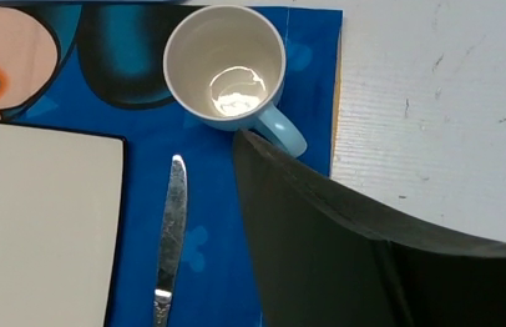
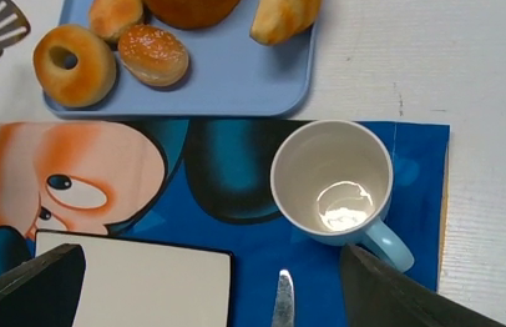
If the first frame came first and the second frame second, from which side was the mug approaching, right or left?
Left
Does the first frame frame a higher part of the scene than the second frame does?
No
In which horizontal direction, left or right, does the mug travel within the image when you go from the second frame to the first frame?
Left
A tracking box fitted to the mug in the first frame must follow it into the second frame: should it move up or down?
Down
